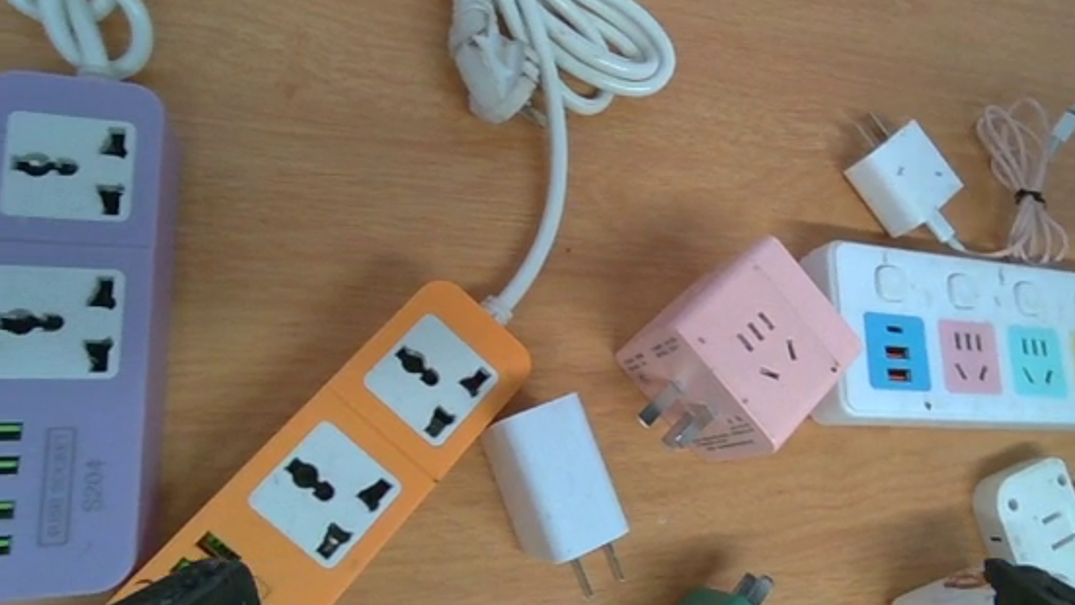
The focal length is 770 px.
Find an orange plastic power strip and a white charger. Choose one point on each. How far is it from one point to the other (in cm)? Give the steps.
Orange plastic power strip: at (332, 486), depth ≈ 24.0 cm
White charger: at (545, 457), depth ≈ 24.8 cm
Gap across the image ≈ 6.7 cm
Depth gap = 24.8 - 24.0 = 0.8 cm
Total distance = √(gap across the image² + depth gap²) = √(6.7² + 0.8²) = 6.7 cm
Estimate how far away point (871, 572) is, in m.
0.339
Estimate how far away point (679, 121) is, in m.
0.356
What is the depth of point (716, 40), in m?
0.374
